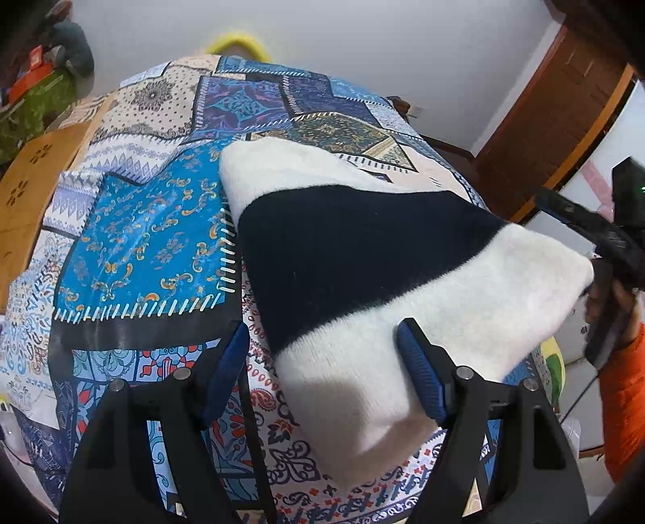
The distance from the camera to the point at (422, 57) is 110.3 cm.
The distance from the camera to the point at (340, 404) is 9.5 cm.
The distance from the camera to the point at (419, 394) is 8.0 cm.
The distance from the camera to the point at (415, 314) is 12.1 cm.
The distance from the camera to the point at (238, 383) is 13.6 cm.
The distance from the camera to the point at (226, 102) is 39.5 cm.
